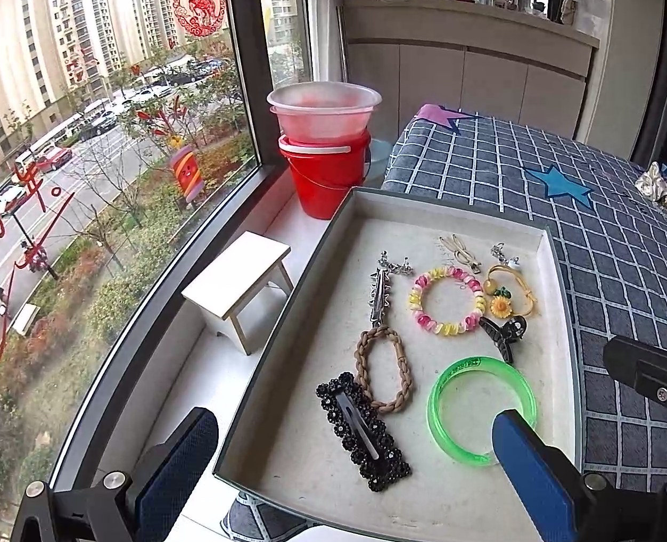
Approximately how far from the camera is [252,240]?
3.065 feet

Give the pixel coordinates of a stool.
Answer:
(238, 288)

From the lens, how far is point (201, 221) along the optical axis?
1.032 meters

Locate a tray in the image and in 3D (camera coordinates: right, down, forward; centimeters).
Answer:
(557,293), at (18.7, 1.3, 23.0)

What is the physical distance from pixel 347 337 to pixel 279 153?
3.983 ft

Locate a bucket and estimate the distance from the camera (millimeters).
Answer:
(329, 179), 1149 millimeters

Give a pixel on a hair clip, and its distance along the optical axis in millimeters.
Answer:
[364, 431], 183 millimeters

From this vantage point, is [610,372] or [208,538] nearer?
[610,372]

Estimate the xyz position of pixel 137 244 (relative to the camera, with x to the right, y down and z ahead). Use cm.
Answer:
(-53.2, -8.8, 77.8)

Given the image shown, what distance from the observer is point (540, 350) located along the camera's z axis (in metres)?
0.219

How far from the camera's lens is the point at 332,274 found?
290mm

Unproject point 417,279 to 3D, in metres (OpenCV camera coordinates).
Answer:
(0.069, 0.007, 0.266)

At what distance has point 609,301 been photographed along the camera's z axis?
0.249m

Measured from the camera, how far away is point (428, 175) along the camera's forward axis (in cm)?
41.8

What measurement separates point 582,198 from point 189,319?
3.197 ft

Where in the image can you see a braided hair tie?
(384,368)

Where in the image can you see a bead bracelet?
[446,301]

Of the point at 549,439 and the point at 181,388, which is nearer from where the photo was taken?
the point at 549,439

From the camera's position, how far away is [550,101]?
1116 millimetres

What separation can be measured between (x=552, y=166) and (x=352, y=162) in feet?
2.518

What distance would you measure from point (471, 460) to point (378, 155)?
1.502 metres

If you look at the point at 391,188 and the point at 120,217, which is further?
the point at 120,217

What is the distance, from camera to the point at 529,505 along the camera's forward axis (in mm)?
62
